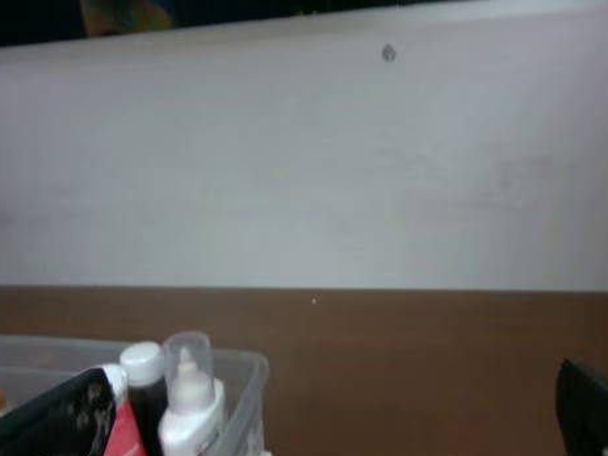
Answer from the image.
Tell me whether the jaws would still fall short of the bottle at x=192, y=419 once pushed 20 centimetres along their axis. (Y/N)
N.
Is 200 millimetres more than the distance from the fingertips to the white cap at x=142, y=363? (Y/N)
N.
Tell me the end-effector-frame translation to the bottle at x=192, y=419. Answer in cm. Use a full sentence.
The fingertips will meet the bottle at x=192, y=419 after a gripper-frame move of 8.2 centimetres left, 15.1 centimetres down and 12.7 centimetres forward.
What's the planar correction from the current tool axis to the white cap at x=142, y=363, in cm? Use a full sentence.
To line the gripper up with the white cap at x=142, y=363 in its own frame, it should move 12.9 centimetres left and 14.2 centimetres down.
